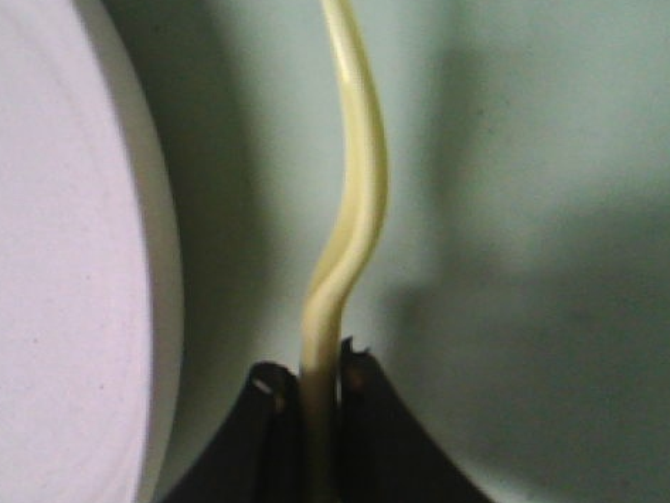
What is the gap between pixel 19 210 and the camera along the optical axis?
18.5cm

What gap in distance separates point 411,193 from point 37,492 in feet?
0.47

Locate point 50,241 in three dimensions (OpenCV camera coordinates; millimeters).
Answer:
(-75, -3, 181)

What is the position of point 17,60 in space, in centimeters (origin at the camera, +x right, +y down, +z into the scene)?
(-8.2, -4.9, 17.6)

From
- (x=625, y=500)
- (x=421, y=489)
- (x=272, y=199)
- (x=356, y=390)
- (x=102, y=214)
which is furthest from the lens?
(x=102, y=214)

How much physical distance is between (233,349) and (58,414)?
65mm

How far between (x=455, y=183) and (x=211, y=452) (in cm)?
6.7

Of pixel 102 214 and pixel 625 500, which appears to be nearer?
pixel 625 500

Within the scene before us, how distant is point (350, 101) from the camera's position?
0.426ft

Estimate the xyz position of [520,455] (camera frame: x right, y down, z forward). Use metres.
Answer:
(0.033, 0.037, 0.130)

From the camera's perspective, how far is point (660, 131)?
111 millimetres

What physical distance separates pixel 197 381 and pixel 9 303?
6.7cm

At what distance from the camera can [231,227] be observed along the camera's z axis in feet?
0.50

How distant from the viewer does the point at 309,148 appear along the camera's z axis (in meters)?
0.14

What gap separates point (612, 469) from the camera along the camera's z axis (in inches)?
4.84

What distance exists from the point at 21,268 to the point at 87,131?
1.83 inches

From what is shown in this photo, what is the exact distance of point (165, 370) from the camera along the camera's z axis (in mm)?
144

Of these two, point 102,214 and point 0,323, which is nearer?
point 102,214

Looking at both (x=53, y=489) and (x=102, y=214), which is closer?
(x=102, y=214)

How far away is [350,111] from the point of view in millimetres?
131

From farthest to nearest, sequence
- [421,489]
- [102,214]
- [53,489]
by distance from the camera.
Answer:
1. [53,489]
2. [102,214]
3. [421,489]

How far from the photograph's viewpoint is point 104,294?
0.17 m
